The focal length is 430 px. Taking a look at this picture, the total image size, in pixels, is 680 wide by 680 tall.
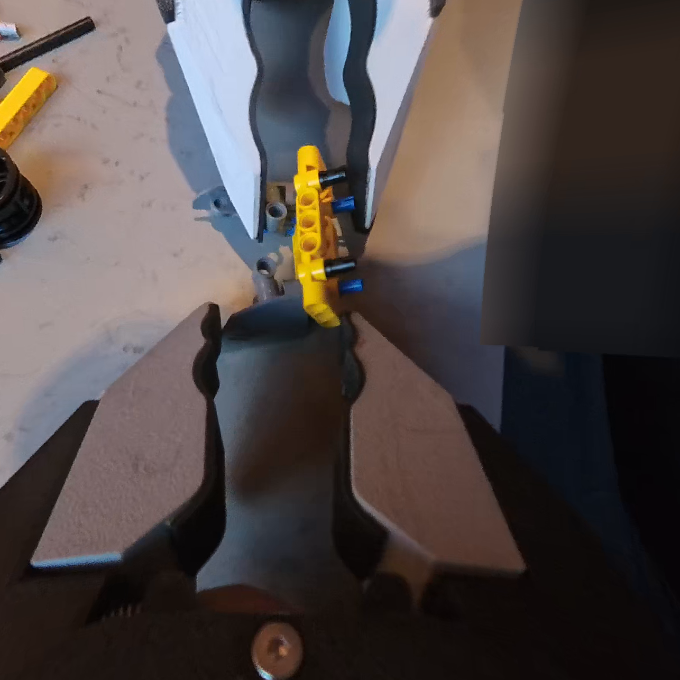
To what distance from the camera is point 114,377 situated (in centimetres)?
14.2

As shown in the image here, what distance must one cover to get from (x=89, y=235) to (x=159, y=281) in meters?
0.035

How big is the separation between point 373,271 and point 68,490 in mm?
132

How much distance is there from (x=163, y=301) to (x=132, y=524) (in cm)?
10.7

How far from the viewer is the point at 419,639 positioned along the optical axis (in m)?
0.051

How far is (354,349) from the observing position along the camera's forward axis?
11.2cm

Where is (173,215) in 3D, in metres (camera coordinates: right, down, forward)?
(-0.068, -0.050, 0.165)

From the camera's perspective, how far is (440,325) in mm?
170

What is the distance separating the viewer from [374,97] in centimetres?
13.8

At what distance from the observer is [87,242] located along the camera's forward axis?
0.156 metres

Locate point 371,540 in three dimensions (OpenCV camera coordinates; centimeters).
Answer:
(0.5, 3.3, 7.0)

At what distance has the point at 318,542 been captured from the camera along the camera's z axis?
0.454 ft

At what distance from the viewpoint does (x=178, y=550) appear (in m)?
0.065

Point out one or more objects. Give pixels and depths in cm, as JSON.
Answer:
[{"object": "table", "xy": [115, 285], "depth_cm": 15.2}, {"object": "yellow beam", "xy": [313, 236], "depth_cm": 13.4}]
